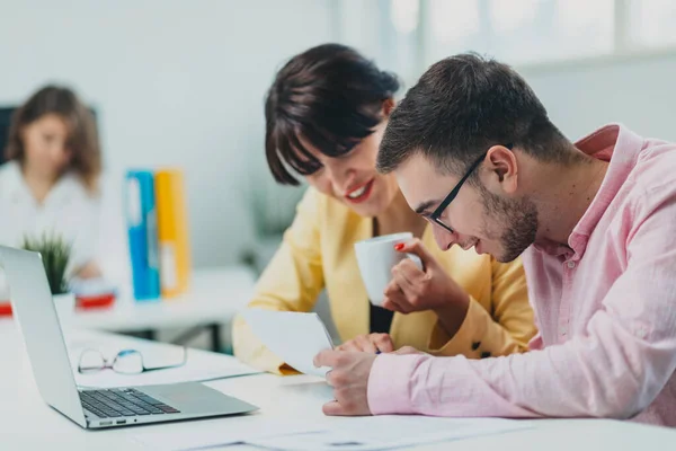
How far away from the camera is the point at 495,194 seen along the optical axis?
4.27 feet

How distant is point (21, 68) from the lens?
3910 millimetres

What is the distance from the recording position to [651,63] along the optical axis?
2783mm

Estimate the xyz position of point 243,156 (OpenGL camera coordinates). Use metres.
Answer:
(-0.46, 0.34, -4.32)

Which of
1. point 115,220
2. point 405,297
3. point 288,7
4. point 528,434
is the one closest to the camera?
point 528,434

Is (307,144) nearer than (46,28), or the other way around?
(307,144)

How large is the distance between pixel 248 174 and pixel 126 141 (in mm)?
600

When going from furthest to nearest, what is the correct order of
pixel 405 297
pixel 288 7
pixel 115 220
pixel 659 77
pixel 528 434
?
pixel 288 7, pixel 115 220, pixel 659 77, pixel 405 297, pixel 528 434

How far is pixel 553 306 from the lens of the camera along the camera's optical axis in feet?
4.94

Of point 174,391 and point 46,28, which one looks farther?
point 46,28

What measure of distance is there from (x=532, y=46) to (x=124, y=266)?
5.98 ft

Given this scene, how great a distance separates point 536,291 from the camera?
1.53m

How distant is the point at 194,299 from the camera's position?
9.76 ft

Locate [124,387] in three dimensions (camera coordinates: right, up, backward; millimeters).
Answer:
(-371, -281, -1538)

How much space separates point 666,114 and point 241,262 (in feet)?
7.34

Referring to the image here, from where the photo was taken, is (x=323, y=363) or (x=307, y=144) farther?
(x=307, y=144)

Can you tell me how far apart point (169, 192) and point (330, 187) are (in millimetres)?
1208

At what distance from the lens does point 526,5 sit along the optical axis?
3473 millimetres

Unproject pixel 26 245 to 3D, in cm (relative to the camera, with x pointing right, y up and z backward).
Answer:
(-87, -6, -248)

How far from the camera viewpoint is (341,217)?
6.59 feet

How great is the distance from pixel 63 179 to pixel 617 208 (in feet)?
9.10

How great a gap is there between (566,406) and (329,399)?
0.43 meters

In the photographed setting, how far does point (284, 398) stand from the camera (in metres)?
1.45
